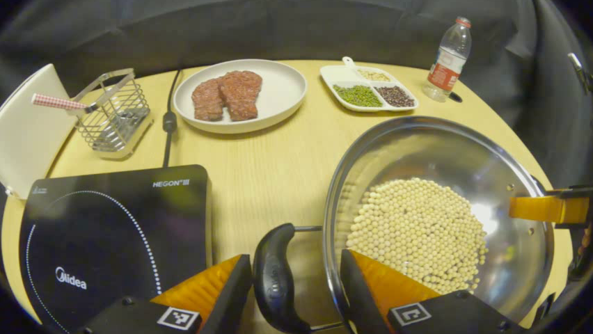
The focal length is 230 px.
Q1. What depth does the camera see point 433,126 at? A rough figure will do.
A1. 20 cm

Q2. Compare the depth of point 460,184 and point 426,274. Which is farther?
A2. point 460,184

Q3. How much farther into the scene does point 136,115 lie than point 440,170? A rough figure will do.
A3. 5 cm

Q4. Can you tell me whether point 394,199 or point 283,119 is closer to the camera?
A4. point 394,199

